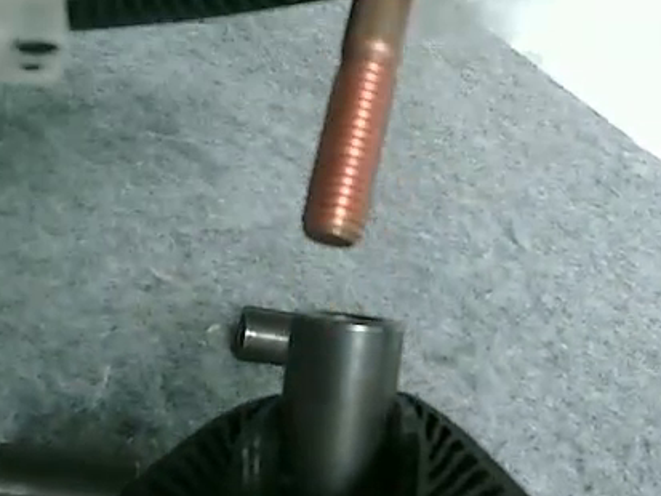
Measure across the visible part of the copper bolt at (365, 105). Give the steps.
Real span ≈ 1.0 cm
Endpoints: (331, 98), (390, 111)
Apparent span = √((390 − 331)² + (111 − 98)²) = 60 px
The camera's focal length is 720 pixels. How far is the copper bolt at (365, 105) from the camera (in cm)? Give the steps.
Distance from the camera = focal length × real span ÷ apparent span = 720 × 1.0 ÷ 60 = 12.0 cm
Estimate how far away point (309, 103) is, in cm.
32.6
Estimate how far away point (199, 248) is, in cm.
24.6
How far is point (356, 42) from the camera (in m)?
0.118
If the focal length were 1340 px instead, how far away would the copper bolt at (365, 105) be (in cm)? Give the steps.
Distance from the camera = focal length × real span ÷ apparent span = 1340 × 1.0 ÷ 60 = 22.3 cm
